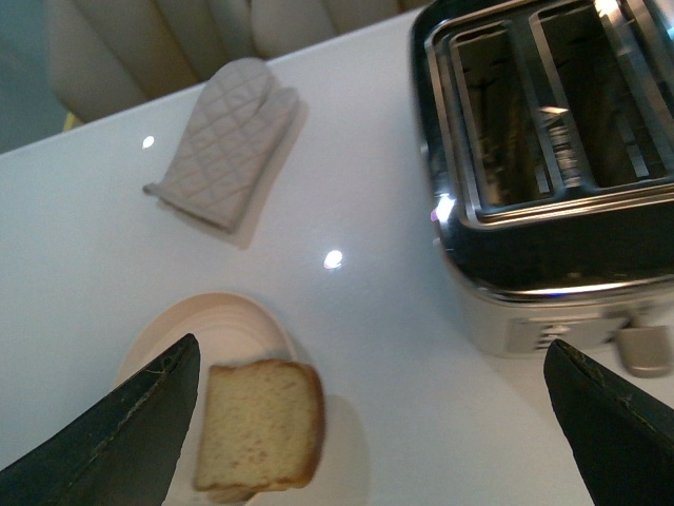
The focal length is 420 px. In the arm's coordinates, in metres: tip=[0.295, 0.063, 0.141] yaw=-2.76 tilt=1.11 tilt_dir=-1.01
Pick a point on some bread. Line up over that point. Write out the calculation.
Bread: at (258, 422)
Where the gripper would land: (465, 471)
Error right in the picture ≈ -0.164 m
Error up in the picture ≈ 0.036 m
Picture right, in the arm's axes = (cos(yaw), sin(yaw)) = (cos(-2.76), sin(-2.76)) = (-0.928, -0.372)
Picture up, in the arm's axes = (-sin(yaw), cos(yaw)) = (0.372, -0.928)
Move = error right · picture right + error up · picture up = -0.164 · (-0.928, -0.372) + 0.036 · (0.372, -0.928) = (0.166, 0.028) m
New position = tip + move = (0.295, 0.063) + (0.166, 0.028) = (0.461, 0.091) m
Distance to move = √(0.166² + 0.028²) = 0.168 m
Already lined up (within 0.02 m)? 0.168 ≥ 0.02, so no
